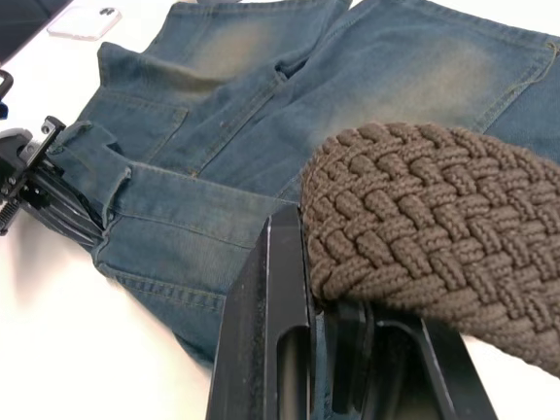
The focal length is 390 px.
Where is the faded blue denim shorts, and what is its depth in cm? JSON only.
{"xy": [195, 135], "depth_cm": 39.6}
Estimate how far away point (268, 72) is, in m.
0.404
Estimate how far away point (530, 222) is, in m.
0.064
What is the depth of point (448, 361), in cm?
5.7
